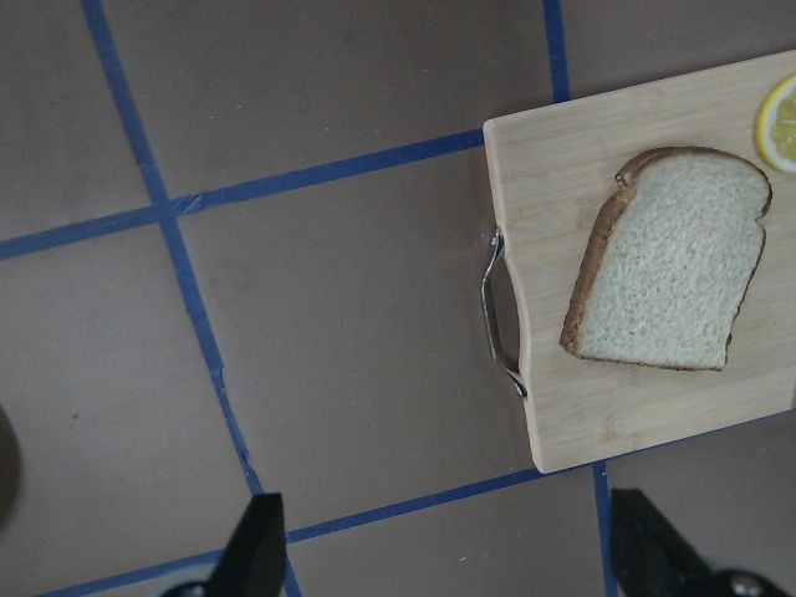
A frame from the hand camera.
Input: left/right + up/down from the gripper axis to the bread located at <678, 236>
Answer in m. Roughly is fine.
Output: 0.15 meters right, 0.07 meters up
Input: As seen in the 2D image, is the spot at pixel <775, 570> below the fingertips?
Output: yes
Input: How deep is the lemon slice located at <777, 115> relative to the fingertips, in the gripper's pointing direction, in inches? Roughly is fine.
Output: approximately 7 inches
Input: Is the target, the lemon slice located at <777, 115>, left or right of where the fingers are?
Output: right
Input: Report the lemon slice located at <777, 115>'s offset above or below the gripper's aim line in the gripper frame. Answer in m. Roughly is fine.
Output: 0.14 meters up
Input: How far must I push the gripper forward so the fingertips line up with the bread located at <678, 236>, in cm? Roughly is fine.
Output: approximately 19 centimeters
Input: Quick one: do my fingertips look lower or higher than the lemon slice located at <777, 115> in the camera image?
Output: lower
